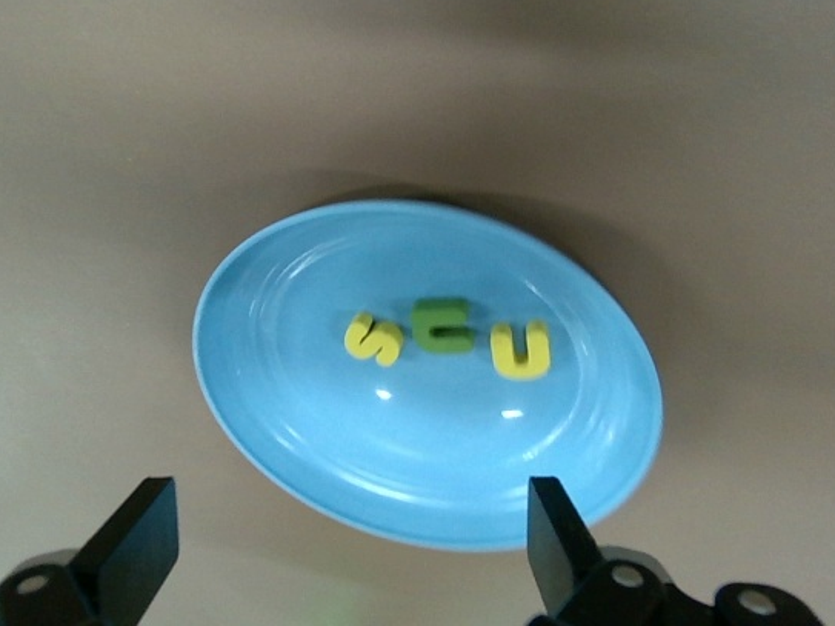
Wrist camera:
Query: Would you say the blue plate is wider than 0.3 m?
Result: No
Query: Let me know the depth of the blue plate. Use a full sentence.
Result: The blue plate is at a depth of 0.286 m.
